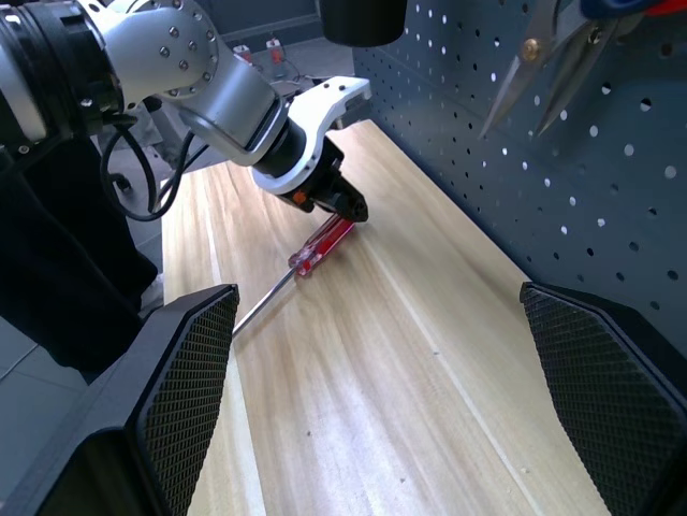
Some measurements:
Estimate depth: point (365,350). (Unit: cm)
approx. 30.8 centimeters
Please give distance of point (16,167) from point (633,172). (Unit: cm)
approx. 32.0 centimeters
is point (523,471) further away than 40 centimeters from cam
no
So which is further, point (448,391) or point (16,167)?
point (448,391)
How far back from the lens is point (575,191), in cm?
approx. 25.9 centimeters
which is nearer, point (656,441) or point (633,172)
point (656,441)
Taking depth into account, what's the distance between point (575,191) and point (656,441), in cm?
approx. 23.1 centimeters
